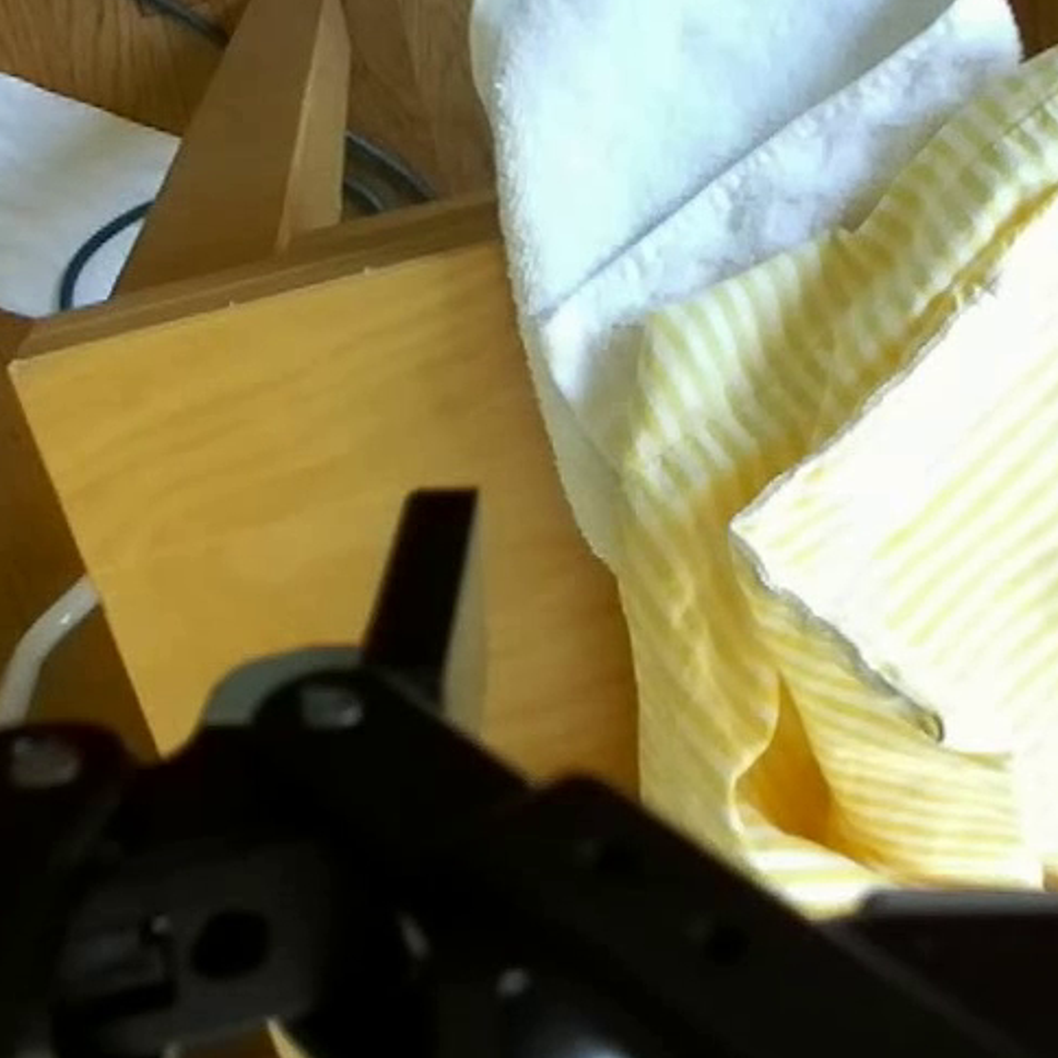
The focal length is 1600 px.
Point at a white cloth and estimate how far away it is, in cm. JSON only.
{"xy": [60, 160], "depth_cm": 111.2}
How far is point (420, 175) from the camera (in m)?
1.16
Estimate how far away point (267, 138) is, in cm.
64.6
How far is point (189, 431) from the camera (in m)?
0.42
